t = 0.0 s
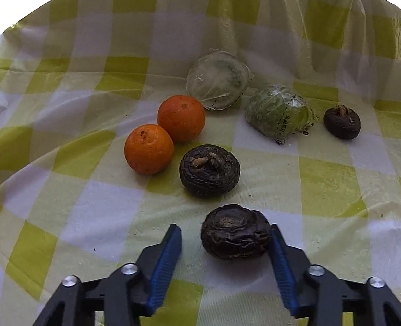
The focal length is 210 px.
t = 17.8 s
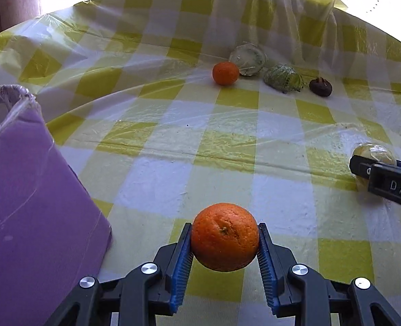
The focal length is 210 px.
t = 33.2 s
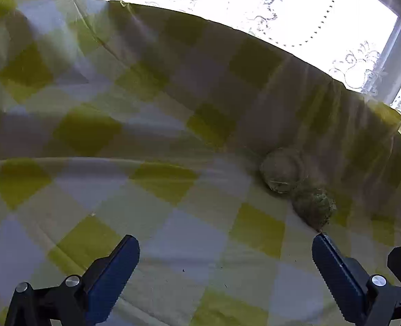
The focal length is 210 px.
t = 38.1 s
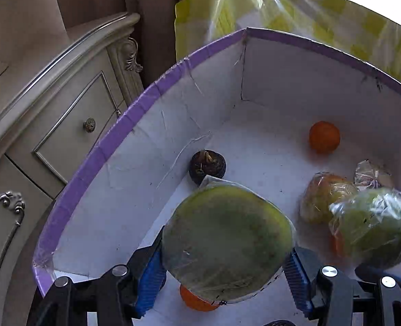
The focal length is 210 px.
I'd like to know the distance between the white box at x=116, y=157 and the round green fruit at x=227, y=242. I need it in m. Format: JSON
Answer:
{"value_m": 0.095}
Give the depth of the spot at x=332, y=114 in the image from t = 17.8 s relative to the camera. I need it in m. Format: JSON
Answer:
{"value_m": 0.266}
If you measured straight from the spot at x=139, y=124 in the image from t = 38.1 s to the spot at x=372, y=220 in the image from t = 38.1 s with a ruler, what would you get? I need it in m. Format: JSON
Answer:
{"value_m": 0.168}
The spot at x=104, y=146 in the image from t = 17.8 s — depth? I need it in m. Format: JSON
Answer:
{"value_m": 0.218}
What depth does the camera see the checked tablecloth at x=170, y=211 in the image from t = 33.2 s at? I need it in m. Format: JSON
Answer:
{"value_m": 0.189}
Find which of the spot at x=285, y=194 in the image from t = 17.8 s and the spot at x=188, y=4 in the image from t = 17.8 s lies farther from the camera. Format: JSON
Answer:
{"value": "spot at x=188, y=4 in the image from t = 17.8 s"}
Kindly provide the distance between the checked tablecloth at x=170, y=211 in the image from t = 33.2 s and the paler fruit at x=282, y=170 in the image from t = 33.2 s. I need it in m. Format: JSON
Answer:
{"value_m": 0.152}
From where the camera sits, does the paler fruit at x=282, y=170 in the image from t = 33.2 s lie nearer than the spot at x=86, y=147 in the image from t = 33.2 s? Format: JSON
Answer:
{"value": false}
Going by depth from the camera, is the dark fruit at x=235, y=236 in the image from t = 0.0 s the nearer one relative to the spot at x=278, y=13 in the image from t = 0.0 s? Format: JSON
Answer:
{"value": true}
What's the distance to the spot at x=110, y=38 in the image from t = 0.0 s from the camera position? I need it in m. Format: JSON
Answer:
{"value_m": 0.205}
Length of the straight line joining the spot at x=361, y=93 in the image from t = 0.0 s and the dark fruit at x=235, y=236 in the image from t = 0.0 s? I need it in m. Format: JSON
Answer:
{"value_m": 0.238}
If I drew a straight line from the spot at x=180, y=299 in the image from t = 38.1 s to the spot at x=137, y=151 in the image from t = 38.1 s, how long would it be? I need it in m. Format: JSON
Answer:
{"value_m": 0.135}
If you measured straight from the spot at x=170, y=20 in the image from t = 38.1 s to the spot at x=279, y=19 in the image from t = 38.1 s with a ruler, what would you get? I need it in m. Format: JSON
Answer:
{"value_m": 0.224}
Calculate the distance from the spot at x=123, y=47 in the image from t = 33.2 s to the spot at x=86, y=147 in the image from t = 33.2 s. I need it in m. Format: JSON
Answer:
{"value_m": 0.161}
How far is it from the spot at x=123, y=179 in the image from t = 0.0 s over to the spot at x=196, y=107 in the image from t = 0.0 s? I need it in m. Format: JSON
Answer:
{"value_m": 0.083}
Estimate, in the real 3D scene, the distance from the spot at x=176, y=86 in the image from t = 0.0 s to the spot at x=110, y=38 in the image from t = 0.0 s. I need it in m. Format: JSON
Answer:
{"value_m": 0.107}
